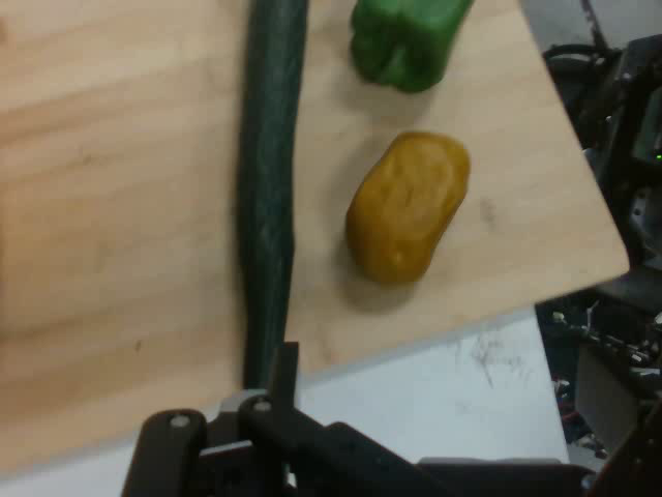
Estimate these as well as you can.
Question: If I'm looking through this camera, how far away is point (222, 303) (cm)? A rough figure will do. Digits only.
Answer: 39

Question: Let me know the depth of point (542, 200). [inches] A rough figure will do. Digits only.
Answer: 16

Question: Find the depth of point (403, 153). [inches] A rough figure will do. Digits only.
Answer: 14

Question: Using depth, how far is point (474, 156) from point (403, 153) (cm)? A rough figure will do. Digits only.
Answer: 8

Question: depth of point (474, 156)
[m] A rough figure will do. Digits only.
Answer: 0.41

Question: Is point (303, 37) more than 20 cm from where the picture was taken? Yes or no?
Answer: yes

